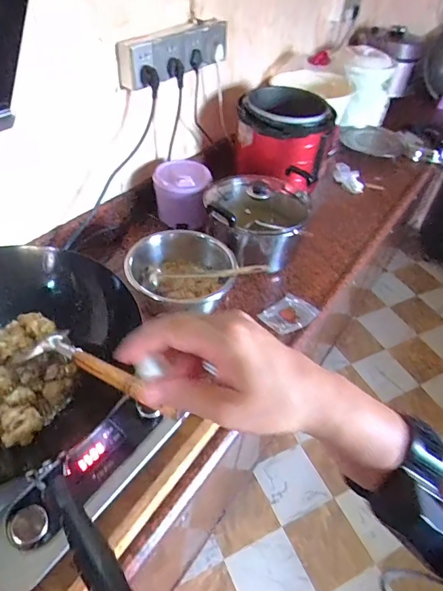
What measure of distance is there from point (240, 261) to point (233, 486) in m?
0.830

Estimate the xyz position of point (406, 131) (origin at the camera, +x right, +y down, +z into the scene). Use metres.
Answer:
(0.846, -0.750, 1.828)

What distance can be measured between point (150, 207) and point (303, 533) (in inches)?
46.34

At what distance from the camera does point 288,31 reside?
1.438 m

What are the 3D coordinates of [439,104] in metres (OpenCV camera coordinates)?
(1.144, -0.999, 2.098)

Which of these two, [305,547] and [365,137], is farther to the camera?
[365,137]

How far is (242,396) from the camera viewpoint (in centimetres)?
25.6

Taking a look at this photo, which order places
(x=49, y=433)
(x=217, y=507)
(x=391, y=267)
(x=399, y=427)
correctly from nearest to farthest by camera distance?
(x=399, y=427) < (x=49, y=433) < (x=217, y=507) < (x=391, y=267)

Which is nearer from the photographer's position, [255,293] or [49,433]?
[49,433]

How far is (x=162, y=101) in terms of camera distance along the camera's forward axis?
100.2cm

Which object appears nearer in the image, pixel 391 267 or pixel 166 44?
pixel 166 44

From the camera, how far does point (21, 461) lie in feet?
1.906

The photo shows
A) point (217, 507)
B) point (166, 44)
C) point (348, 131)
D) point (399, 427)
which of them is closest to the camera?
point (399, 427)

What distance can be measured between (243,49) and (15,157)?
0.776 m

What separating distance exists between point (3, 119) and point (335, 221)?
107.6cm

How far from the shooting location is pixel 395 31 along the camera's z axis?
5.743 feet

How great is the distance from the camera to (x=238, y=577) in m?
1.222

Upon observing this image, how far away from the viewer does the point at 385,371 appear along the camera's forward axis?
1.910m

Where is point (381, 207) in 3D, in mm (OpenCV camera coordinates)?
(559, -310, 1404)

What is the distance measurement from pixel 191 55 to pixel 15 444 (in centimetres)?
92.9

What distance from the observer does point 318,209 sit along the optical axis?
1448mm

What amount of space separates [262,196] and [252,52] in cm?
62.8

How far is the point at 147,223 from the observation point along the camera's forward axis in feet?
3.547
